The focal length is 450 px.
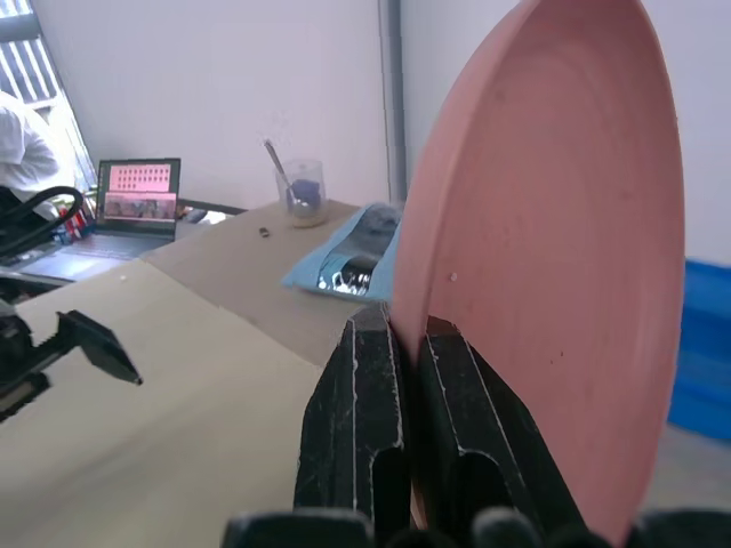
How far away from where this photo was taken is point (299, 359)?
0.488m

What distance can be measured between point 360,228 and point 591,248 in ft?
1.682

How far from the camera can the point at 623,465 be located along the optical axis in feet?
0.591

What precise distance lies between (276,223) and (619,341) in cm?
70.1

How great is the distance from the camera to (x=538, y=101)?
13.1 cm

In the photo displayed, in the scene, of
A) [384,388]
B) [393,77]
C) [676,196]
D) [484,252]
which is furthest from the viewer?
[393,77]

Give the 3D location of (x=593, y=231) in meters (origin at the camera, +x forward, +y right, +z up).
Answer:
(0.168, 0.088, 0.016)

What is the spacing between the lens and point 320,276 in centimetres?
60.3

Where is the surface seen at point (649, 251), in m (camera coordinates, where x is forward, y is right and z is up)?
(0.191, 0.124, 0.009)

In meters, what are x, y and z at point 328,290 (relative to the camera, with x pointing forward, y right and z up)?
(0.596, -0.041, -0.022)

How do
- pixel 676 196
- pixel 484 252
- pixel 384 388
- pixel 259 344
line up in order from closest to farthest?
pixel 384 388
pixel 484 252
pixel 676 196
pixel 259 344

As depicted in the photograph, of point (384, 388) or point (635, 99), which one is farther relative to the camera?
point (635, 99)

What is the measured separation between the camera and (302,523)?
4.7cm

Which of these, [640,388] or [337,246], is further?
[337,246]

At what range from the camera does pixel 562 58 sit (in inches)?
5.14

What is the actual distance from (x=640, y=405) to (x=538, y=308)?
3.51 inches

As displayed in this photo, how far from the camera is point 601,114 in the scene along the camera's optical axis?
5.96 inches

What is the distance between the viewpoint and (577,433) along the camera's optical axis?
0.544 ft

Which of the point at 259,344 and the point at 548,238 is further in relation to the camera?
the point at 259,344

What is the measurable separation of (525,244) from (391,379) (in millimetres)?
88

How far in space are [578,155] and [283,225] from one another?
27.45 inches

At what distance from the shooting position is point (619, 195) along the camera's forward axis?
0.574 feet

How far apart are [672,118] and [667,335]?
0.093 meters
